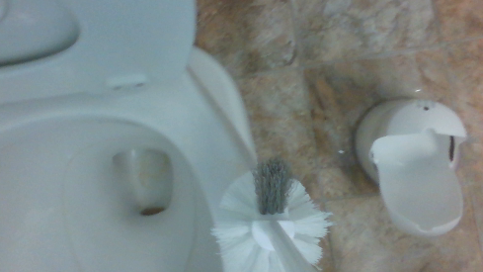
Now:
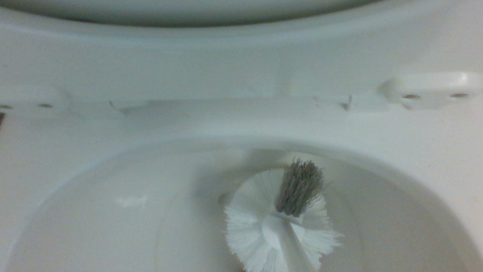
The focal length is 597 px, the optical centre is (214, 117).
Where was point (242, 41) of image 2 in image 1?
[10, 73]
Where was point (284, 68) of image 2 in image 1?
[45, 82]
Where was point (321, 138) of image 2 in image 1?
[105, 114]
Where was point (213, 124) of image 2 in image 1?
[45, 112]
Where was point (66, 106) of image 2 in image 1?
out of view
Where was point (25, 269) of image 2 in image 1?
out of view
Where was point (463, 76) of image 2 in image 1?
[134, 75]
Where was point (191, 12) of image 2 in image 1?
out of view
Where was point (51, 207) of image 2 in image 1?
out of view
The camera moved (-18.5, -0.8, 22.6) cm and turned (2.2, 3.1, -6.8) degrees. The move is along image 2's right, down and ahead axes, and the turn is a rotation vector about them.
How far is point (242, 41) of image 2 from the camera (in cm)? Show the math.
Match in image 1: (10, 73)
Lens distortion: small
With the camera's turn undone = (10, 73) rotated by (-2.2, -3.1, 6.8) degrees = (-21, 69)
Disparity in x = -21 − 242 = -263 px
Pixels from centre = -21 − 214 = -235 px
Depth = (focal length × move right − pixels from centre × move ahead) / disparity = (597 × (-18.5) − (-235) × 22.6) / (-263) = (-11044.5 − (-5311)) / (-263) = -5733.5 / (-263) = 21.8 cm
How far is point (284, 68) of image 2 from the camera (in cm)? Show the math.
Match in image 1: (45, 82)
Lens distortion: small
With the camera's turn undone = (45, 82) rotated by (-2.2, -3.1, 6.8) degrees = (14, 83)
Disparity in x = 14 − 284 = -270 px
Pixels from centre = 14 − 214 = -200 px
Depth = (focal length × move right − pixels from centre × move ahead) / disparity = (597 × (-18.5) − (-200) × 22.6) / (-270) = (-11044.5 − (-4520)) / (-270) = -6524.5 / (-270) = 24.2 cm
